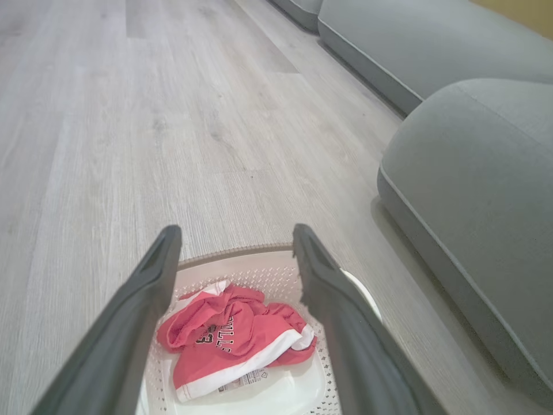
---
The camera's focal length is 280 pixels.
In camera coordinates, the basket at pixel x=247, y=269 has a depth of 45.0 cm.
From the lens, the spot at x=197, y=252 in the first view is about 57.0 cm away.
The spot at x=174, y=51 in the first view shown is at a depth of 118.5 cm.
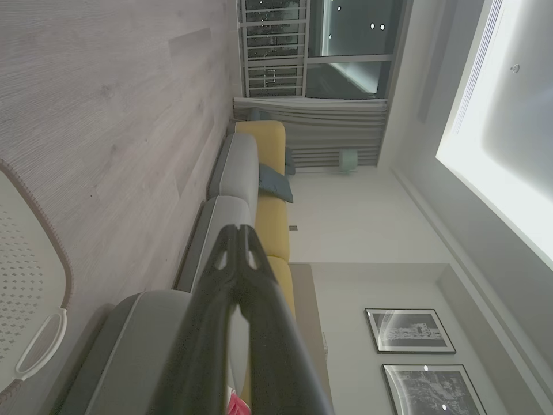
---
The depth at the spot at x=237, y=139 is 288.6 cm.
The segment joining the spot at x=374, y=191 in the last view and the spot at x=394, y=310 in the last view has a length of 175.4 cm.
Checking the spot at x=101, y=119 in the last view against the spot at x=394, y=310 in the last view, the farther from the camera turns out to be the spot at x=394, y=310 in the last view.
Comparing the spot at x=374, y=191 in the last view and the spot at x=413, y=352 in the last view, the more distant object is the spot at x=374, y=191 in the last view.
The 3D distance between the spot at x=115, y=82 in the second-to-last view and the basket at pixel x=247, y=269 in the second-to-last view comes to 87.7 cm.
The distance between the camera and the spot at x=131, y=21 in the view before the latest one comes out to 131.7 cm.
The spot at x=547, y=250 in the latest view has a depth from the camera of 247.7 cm.
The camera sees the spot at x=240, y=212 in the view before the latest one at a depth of 66.9 cm.
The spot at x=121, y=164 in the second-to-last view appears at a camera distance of 67.6 cm.
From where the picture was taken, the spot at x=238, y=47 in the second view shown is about 361.9 cm away.
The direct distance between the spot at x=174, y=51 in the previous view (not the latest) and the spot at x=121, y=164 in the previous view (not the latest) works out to 77.9 cm.
